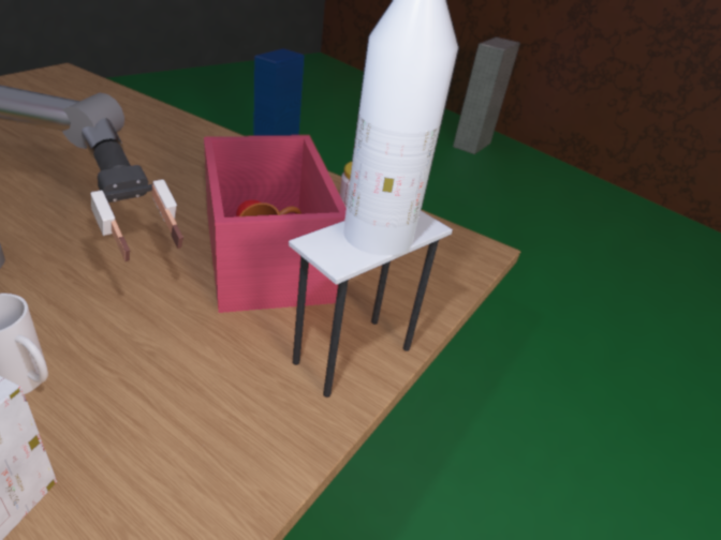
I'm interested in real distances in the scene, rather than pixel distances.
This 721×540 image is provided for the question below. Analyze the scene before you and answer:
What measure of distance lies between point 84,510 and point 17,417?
14.3 centimetres

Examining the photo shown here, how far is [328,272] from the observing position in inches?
23.71

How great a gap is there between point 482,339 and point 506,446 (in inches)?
17.90

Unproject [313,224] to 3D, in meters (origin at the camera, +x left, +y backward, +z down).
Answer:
(0.070, -0.788, -0.068)

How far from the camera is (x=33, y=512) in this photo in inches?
21.57

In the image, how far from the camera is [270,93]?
7.283ft

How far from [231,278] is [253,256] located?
5.1cm

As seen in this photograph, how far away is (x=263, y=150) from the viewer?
1.00 meters

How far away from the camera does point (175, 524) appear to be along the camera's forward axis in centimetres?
56.4

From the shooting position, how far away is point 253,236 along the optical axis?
77.0 centimetres

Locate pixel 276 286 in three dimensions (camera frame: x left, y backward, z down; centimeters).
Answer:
(13.5, -84.0, 2.6)

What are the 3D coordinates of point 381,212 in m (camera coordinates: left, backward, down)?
(-0.023, -0.608, -0.065)

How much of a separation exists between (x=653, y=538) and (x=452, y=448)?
53.6 centimetres

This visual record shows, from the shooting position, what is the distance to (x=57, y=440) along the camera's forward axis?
0.62m

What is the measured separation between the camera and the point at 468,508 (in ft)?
4.72

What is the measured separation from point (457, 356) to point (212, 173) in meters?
1.27

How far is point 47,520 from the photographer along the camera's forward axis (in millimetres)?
544
